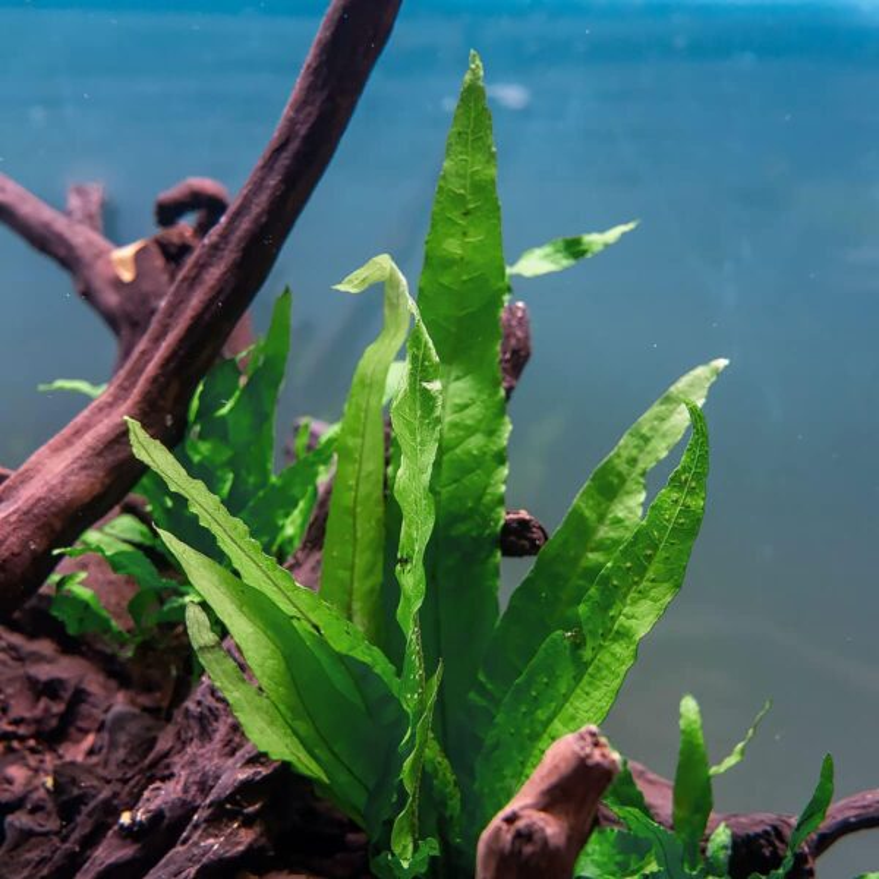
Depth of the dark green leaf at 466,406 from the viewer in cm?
36.0 cm.
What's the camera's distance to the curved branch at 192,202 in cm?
53.9 cm.
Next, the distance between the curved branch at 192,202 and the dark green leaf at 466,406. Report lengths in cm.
22.2 cm.
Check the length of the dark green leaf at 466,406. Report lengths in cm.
18.3 cm.
